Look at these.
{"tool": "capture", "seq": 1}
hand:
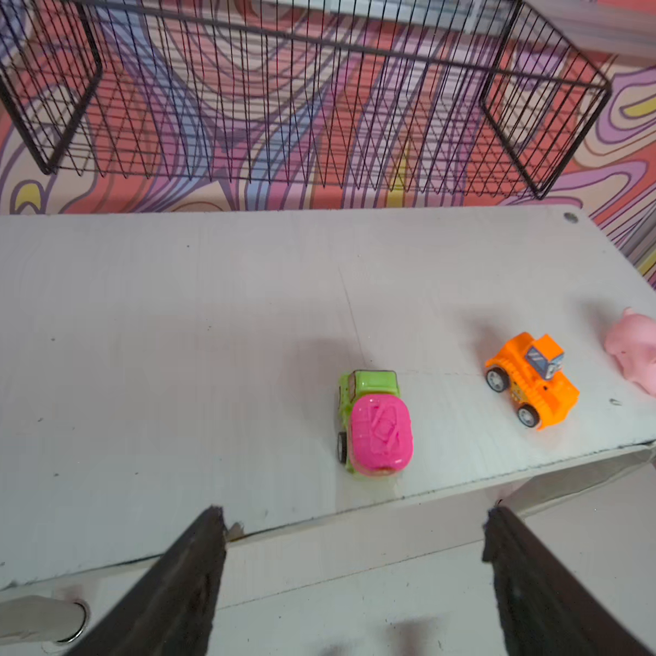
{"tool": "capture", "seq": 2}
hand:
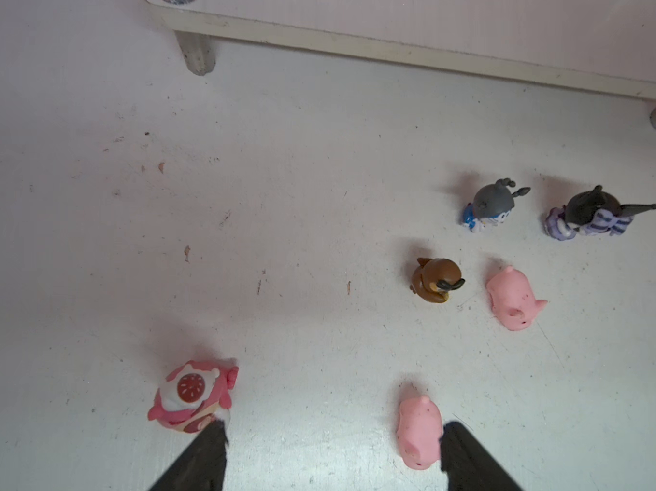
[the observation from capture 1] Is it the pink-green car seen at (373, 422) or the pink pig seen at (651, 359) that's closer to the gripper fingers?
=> closer: the pink-green car
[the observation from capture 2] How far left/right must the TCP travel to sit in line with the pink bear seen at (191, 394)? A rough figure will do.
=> Looks like 7 centimetres left.
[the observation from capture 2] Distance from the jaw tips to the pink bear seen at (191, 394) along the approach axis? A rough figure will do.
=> 6 centimetres more.
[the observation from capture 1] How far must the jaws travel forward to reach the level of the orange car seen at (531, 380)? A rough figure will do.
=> Something like 9 centimetres.
